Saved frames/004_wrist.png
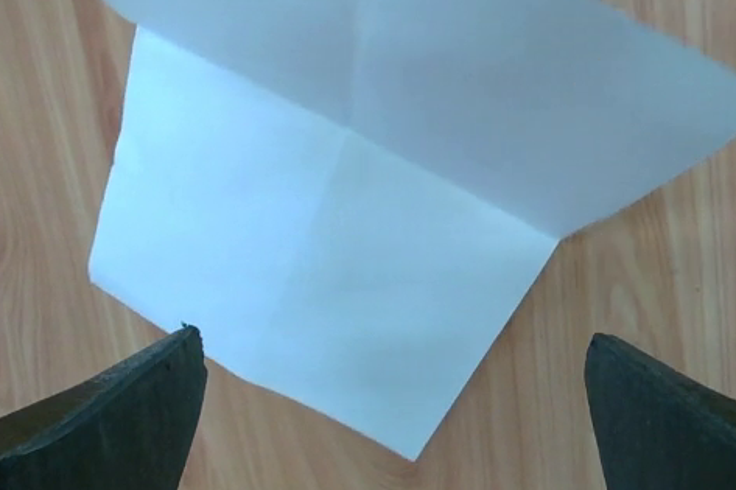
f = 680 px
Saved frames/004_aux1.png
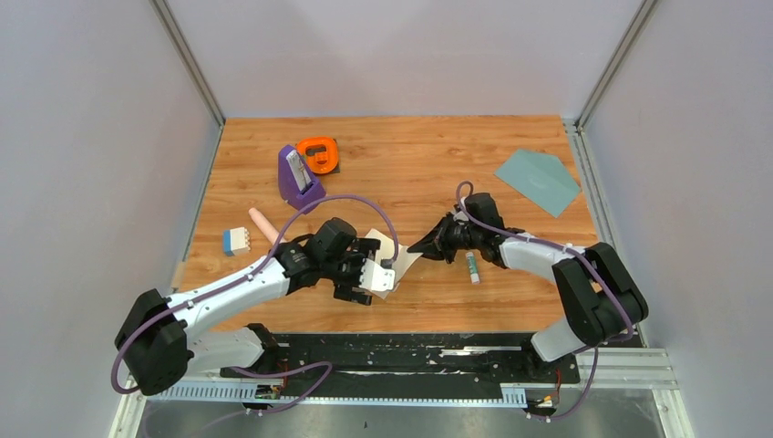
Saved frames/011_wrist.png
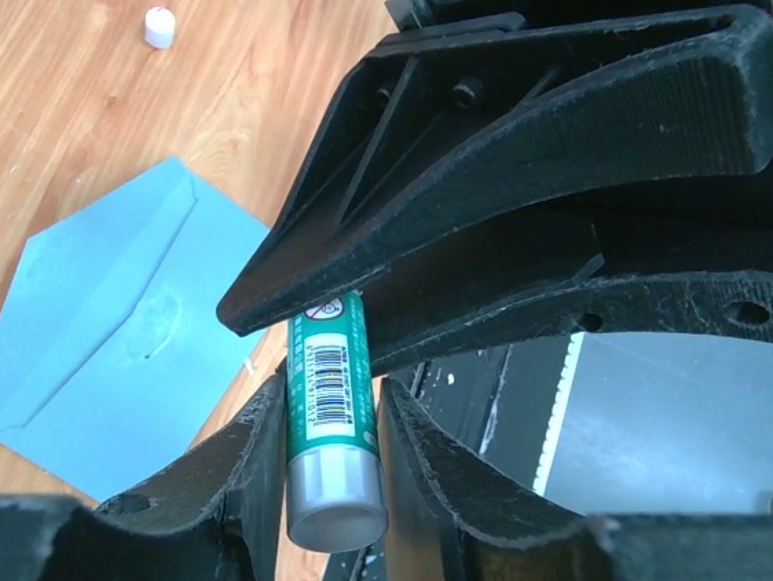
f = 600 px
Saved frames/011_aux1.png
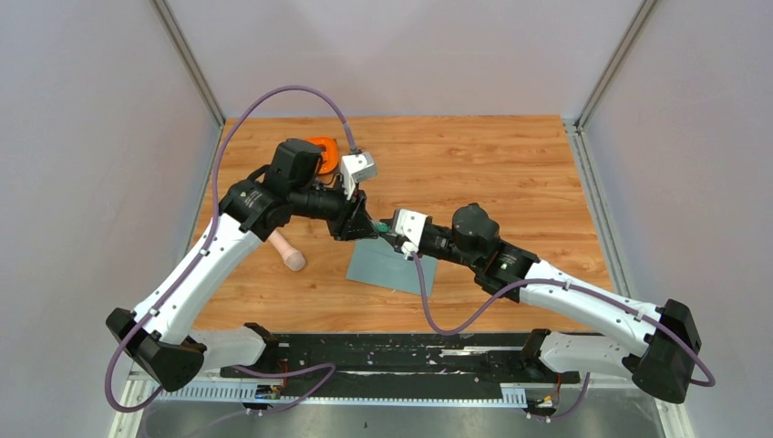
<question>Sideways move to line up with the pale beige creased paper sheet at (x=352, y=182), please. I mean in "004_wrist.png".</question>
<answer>Just about 15 millimeters to the left.</answer>
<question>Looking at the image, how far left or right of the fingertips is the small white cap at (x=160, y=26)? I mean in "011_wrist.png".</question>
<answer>Best guess: 127 millimeters to the left.</answer>
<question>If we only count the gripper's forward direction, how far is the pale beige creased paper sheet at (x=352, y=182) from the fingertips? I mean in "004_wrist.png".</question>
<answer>About 86 millimeters.</answer>
